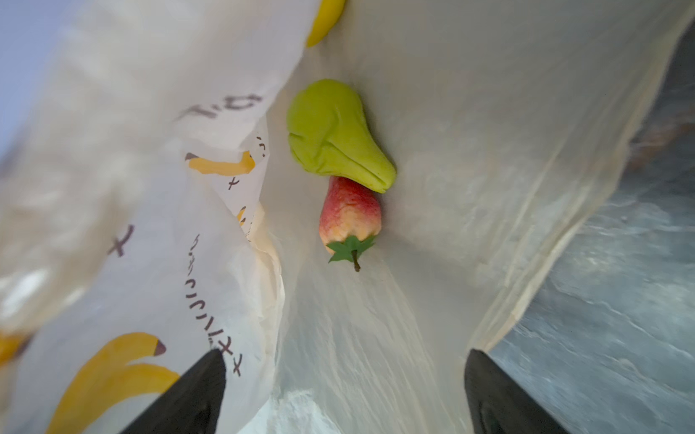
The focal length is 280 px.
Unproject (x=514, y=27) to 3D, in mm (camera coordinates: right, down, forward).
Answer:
(75, -80, 126)

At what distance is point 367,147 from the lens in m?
0.196

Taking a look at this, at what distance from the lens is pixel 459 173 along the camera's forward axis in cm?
17.3

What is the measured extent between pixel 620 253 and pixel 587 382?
2.88 inches

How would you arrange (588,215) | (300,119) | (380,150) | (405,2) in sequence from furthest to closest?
(380,150) → (300,119) → (405,2) → (588,215)

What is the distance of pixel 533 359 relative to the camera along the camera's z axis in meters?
0.175

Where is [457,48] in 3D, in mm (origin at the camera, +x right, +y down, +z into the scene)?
(58, -84, 148)

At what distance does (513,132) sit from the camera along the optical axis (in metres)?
0.141

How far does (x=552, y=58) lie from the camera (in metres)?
0.119

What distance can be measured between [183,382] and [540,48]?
175 millimetres

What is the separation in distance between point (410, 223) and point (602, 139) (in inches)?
4.86

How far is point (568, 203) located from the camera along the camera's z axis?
13.3 cm

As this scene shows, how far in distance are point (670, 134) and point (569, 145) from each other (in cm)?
3.0

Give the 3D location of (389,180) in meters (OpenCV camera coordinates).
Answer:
(0.031, -0.025, 0.207)

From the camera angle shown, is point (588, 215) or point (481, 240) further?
point (481, 240)

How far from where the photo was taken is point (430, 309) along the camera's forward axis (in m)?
0.233

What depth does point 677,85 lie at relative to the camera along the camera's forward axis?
9.6cm

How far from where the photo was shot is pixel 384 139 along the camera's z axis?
214mm

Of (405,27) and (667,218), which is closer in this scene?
(667,218)

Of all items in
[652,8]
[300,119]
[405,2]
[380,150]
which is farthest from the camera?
[380,150]

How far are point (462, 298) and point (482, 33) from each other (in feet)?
0.505

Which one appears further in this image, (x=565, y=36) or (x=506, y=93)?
(x=506, y=93)
